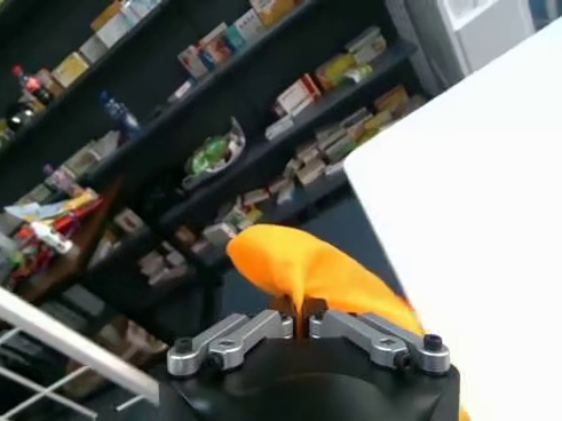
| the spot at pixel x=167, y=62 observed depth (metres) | 1.67 |
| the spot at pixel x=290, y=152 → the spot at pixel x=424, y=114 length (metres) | 1.46 |
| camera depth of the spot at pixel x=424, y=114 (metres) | 0.55 |
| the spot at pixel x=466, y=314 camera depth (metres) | 0.32 |
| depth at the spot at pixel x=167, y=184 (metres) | 1.88 |
